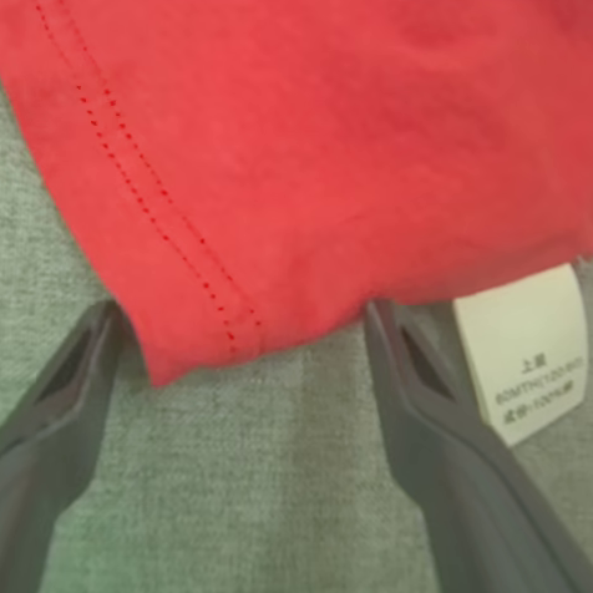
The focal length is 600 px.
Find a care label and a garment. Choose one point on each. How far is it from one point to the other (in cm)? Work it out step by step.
Care label: pixel (520, 320), depth ≈ 12.5 cm
Garment: pixel (393, 52), depth ≈ 12.2 cm
Gap across the image ≈ 6.2 cm
Depth gap = 12.5 - 12.2 = 0.3 cm
Total distance = sqrt(gap across the image^2 + depth gap^2) = sqrt(6.2^2 + 0.3^2) = 6.2 cm
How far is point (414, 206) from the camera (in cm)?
11.8
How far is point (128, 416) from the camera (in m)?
0.099
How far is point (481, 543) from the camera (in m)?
0.067
